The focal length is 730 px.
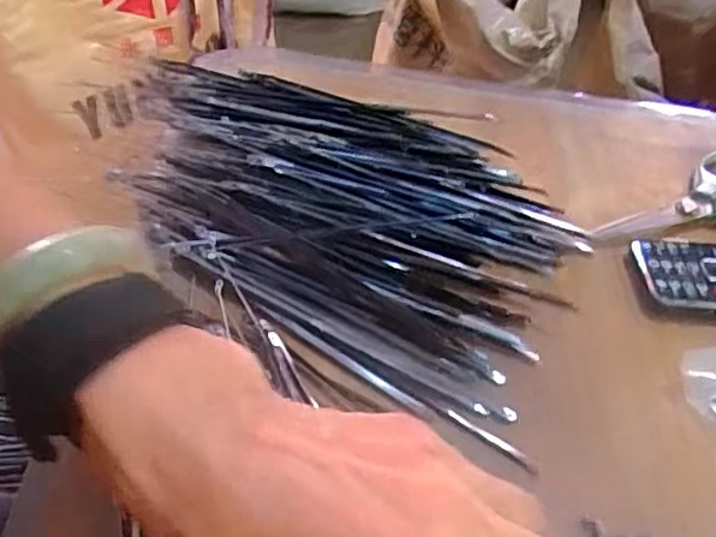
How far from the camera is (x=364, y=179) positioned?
442 millimetres

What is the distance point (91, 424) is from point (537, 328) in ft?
0.890

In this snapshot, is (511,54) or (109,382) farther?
(511,54)

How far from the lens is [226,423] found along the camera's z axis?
20.7cm

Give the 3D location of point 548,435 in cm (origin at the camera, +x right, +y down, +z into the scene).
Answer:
(9.3, 8.2, 36.1)

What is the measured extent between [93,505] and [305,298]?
5.90 inches

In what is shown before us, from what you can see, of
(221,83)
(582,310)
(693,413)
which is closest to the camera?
(693,413)

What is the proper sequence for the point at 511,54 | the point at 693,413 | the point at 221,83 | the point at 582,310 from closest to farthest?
the point at 693,413 < the point at 582,310 < the point at 221,83 < the point at 511,54

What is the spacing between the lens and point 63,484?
0.296m

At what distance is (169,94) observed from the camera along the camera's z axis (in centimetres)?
47.8

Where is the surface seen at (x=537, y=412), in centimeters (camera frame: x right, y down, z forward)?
(8.9, 7.3, 36.8)

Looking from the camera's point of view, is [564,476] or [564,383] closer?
[564,476]

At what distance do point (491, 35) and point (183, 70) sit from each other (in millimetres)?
347

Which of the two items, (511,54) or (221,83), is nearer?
(221,83)

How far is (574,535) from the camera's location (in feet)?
1.056

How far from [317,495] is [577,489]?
187 millimetres

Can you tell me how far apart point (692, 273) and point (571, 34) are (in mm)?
384

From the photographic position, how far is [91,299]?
0.708ft

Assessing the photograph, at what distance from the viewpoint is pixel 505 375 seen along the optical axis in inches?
14.97

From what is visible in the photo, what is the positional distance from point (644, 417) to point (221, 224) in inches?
9.68

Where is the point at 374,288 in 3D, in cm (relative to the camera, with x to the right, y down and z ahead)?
(0.8, 1.2, 39.7)

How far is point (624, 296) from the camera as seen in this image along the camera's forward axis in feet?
1.422

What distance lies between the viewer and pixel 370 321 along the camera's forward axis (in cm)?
38.4
